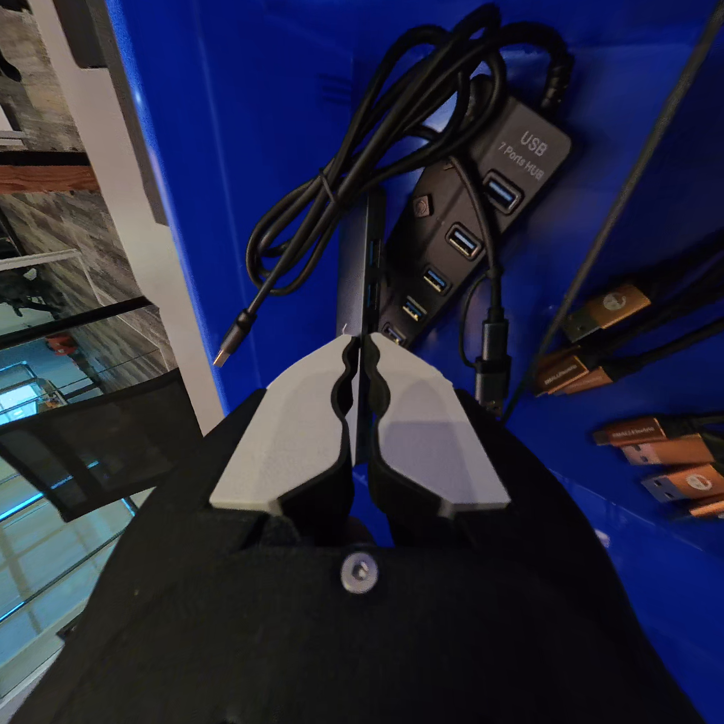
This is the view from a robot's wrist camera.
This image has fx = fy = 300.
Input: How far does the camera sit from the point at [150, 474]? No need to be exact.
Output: Roughly 101 centimeters
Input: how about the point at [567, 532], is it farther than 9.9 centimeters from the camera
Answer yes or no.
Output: No
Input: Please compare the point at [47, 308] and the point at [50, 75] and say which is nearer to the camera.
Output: The point at [50, 75]
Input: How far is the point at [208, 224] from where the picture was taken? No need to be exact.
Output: Roughly 13 centimeters
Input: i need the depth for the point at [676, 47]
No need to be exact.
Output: Roughly 9 centimeters
